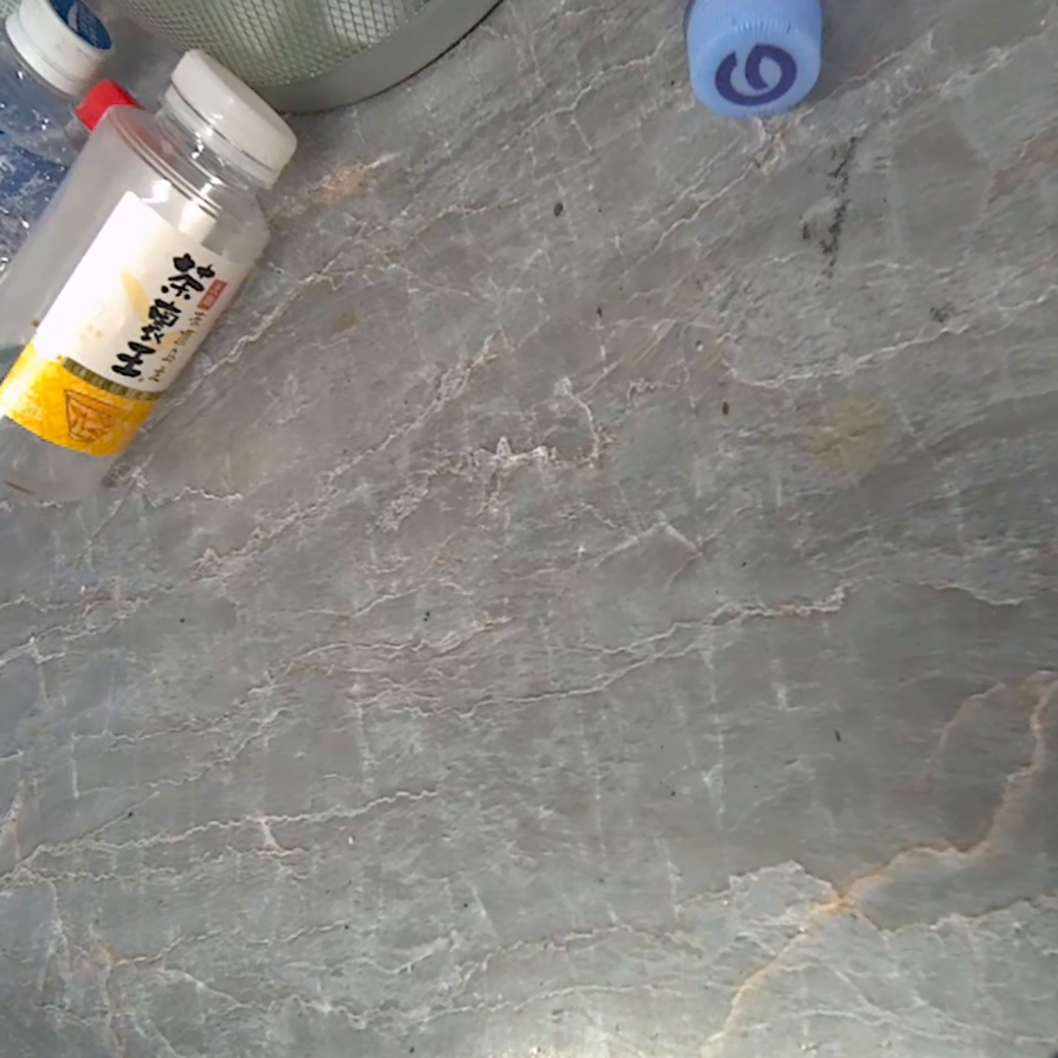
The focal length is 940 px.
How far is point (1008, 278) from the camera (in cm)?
22.1
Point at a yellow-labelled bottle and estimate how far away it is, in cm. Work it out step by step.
Position in the image: (142, 248)
Edge pixels: (4, 480), (237, 80)
Size in pixels = √((237 − 4)² + (480 − 80)²) = 463 px
Real size ≈ 15.2 cm
Distance from the camera = focal length × real size ÷ size in pixels = 940 × 15.2 ÷ 463 = 30.9 cm
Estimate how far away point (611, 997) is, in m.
0.241
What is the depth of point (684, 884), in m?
0.236
